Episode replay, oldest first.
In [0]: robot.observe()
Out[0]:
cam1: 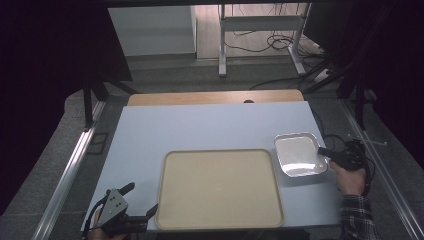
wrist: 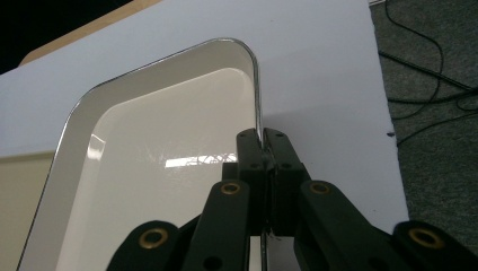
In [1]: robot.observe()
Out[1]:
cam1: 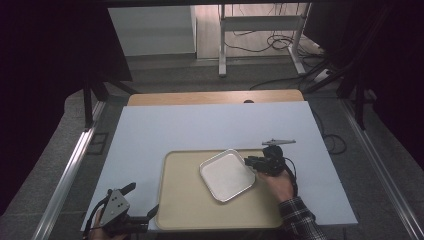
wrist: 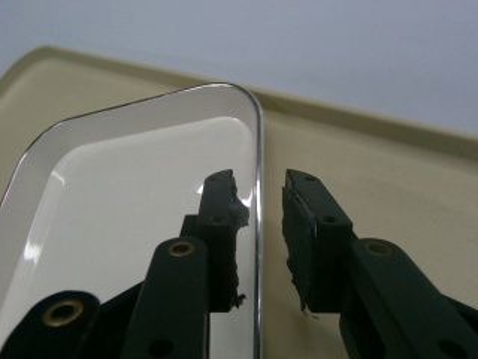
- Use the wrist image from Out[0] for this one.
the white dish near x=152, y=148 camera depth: 19.6 cm
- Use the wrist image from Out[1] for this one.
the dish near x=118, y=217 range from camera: 16.8 cm
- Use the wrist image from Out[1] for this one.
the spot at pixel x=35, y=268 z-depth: 17.3 cm
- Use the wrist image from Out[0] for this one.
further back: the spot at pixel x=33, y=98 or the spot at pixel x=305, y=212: the spot at pixel x=33, y=98
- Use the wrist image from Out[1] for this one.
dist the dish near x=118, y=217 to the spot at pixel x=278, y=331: 9.9 cm
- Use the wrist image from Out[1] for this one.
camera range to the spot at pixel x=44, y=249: 17.7 cm
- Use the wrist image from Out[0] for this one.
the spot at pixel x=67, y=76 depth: 38.9 cm
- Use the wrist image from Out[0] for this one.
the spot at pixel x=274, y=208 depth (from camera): 7.8 cm
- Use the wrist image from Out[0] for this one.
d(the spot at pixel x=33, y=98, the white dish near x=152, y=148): 36.1 cm
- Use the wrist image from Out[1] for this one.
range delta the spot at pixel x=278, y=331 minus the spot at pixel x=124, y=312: 5.7 cm
